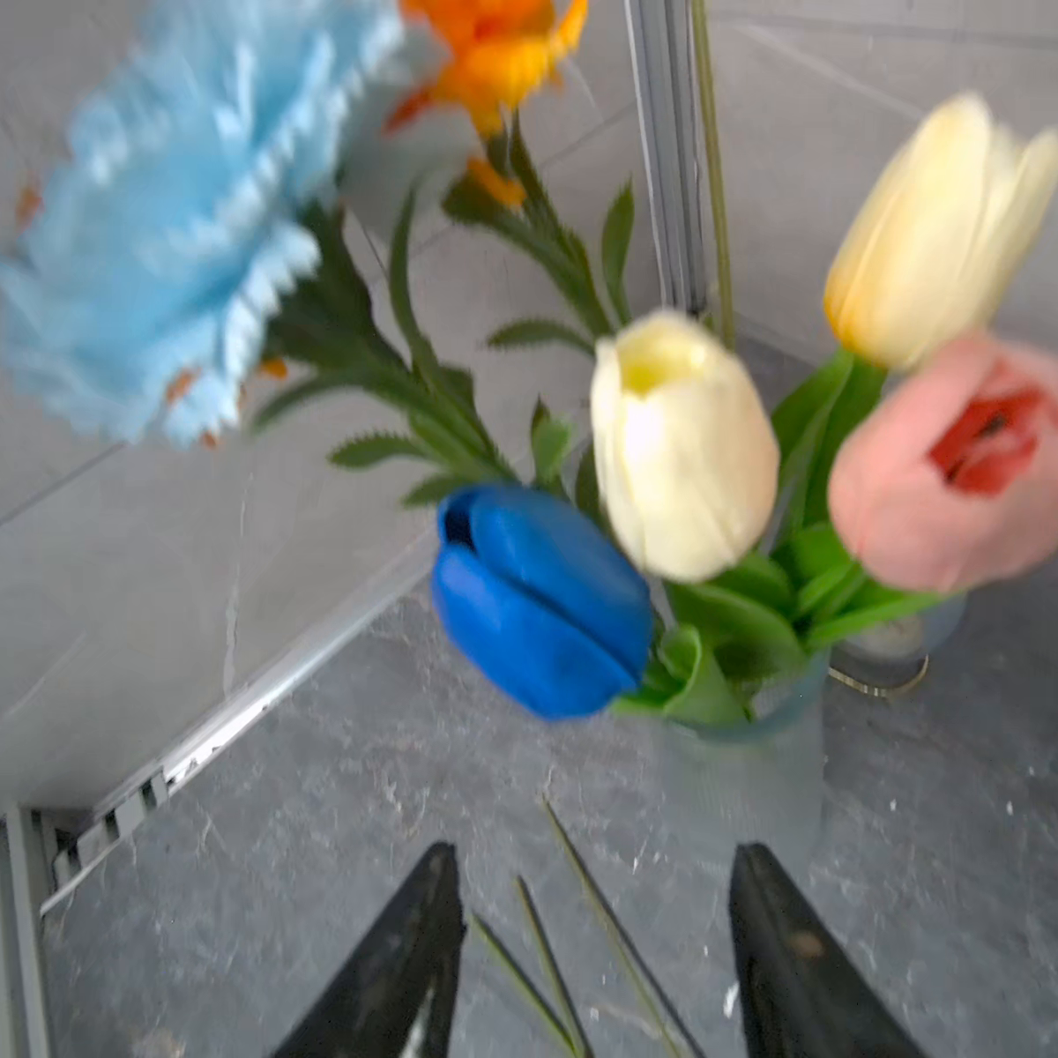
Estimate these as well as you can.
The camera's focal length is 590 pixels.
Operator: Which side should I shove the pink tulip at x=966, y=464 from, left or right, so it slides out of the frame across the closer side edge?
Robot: left
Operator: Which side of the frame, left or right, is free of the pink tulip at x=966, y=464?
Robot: left
